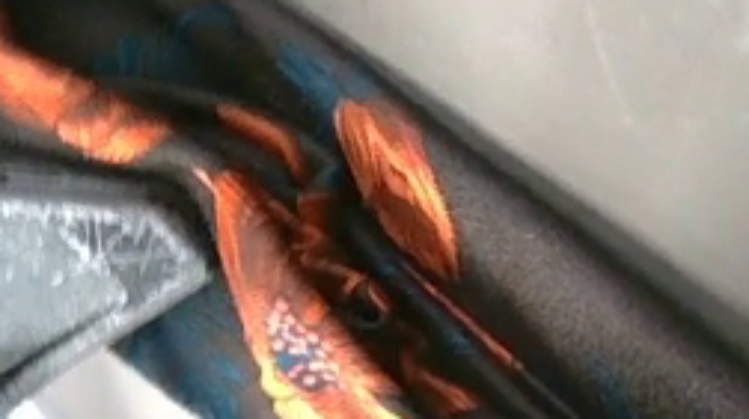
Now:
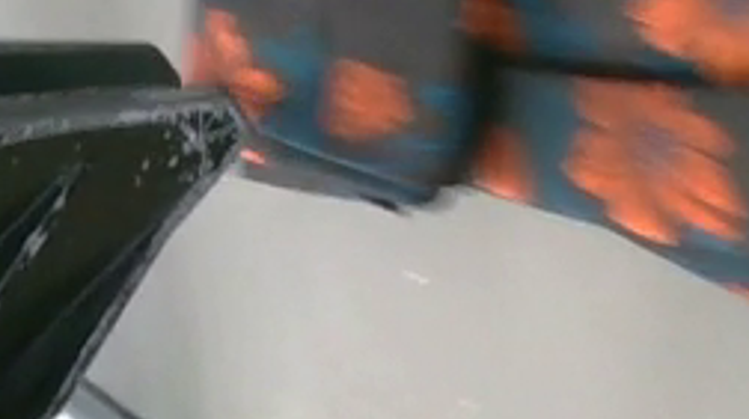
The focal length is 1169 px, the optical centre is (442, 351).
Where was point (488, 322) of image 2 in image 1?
out of view
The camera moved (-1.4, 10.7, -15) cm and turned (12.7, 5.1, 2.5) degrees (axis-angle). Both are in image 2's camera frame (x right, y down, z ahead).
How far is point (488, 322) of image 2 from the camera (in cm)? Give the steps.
Match in image 1: out of view, so can't triangulate
Depth by eye ≈ 32.2 cm
